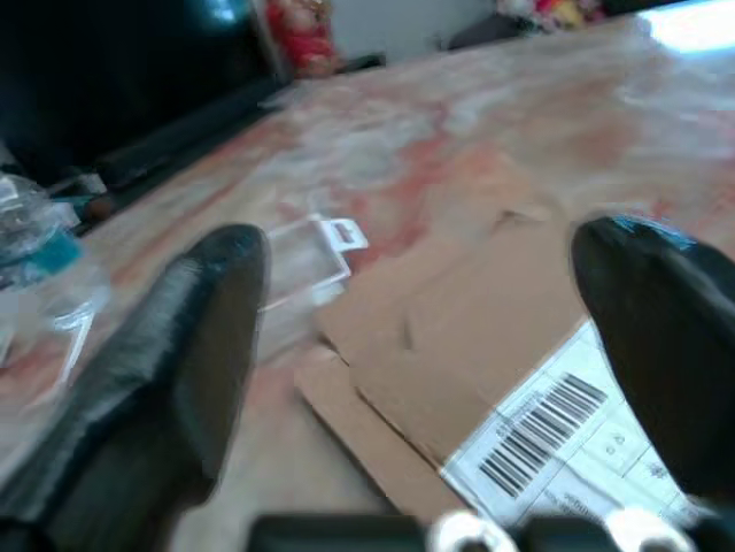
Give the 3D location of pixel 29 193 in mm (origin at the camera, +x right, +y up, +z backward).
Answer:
(-225, 52, -307)

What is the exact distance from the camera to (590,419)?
156mm

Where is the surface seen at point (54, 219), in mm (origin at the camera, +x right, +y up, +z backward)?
(-215, 36, -317)

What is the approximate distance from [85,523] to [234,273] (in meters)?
0.039

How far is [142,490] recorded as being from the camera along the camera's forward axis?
0.061 m

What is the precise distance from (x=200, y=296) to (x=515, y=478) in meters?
0.126

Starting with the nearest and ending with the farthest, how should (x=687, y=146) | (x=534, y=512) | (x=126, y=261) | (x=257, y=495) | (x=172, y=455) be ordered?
(x=172, y=455)
(x=534, y=512)
(x=257, y=495)
(x=687, y=146)
(x=126, y=261)

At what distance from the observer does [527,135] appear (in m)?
0.401

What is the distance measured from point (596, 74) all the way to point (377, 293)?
1.321 feet

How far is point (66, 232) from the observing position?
324mm

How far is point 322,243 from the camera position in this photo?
322 mm

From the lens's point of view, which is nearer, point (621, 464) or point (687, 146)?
point (621, 464)

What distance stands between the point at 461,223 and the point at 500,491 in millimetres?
182

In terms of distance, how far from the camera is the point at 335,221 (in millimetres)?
347

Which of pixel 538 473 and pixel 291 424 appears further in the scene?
pixel 291 424

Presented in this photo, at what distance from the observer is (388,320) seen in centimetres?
22.5

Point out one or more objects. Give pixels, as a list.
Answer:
- clear plastic bottle (41,258)

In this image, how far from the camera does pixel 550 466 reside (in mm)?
148
